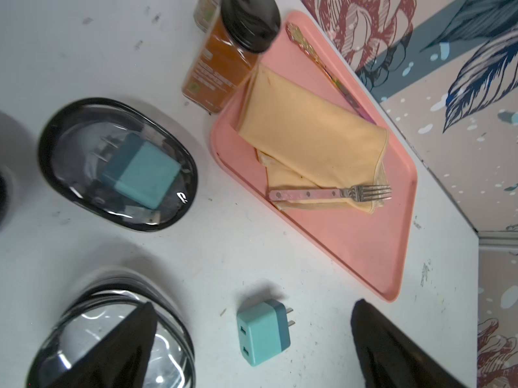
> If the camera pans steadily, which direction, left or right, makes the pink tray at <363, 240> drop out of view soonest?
left
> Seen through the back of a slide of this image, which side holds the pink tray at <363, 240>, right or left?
left
